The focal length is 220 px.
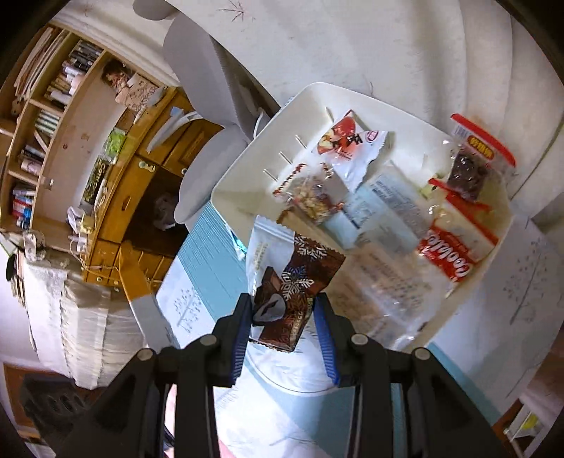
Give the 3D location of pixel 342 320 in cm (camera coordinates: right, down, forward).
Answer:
(2.8, 3.6, 9.2)

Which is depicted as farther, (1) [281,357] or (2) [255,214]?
(2) [255,214]

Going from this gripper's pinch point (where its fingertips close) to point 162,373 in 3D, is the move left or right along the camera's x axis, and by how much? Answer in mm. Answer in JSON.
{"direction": "left", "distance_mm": 46}

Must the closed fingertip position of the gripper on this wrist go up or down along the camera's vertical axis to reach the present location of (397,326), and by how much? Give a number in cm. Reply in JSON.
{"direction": "down", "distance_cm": 3.2}

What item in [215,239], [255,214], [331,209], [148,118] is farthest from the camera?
[148,118]

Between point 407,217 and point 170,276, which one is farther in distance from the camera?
point 170,276

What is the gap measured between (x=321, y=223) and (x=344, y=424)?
0.29 metres

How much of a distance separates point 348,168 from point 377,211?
7.0cm

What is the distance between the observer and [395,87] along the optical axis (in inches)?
7.63

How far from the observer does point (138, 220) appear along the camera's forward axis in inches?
49.01

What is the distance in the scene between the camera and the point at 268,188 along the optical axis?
35.3cm

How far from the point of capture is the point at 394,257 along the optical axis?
179 millimetres

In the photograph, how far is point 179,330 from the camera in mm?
407

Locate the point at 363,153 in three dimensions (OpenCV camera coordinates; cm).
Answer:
(10.2, -11.3, 24.3)

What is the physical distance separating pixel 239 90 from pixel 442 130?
417 millimetres

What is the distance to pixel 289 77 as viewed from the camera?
32.8 cm

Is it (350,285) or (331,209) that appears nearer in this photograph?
(350,285)

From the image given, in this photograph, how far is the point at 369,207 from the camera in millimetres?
239

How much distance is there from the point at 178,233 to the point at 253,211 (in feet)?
4.47

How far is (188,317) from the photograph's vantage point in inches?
15.71

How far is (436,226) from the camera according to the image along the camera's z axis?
15.5 cm

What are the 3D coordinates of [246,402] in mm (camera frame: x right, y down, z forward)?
(-63, 276, 296)

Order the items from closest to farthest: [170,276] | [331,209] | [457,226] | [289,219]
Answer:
[457,226] < [331,209] < [289,219] < [170,276]

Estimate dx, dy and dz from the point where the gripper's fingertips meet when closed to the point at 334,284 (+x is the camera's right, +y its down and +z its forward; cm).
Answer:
(4.9, 0.3, 7.3)

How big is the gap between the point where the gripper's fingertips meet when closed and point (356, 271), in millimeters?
90

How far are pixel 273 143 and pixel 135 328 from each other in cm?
162.1

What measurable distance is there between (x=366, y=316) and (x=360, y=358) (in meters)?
0.11
